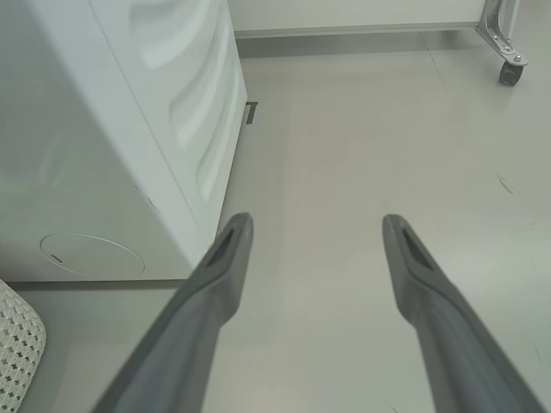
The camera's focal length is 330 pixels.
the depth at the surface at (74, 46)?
20.4 cm

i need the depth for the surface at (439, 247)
43.6 cm

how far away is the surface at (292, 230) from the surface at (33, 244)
29.9 cm

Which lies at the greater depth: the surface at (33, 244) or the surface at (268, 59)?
The surface at (268, 59)

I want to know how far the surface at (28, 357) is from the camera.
37.6 cm

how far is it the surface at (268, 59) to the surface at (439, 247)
63.2 cm

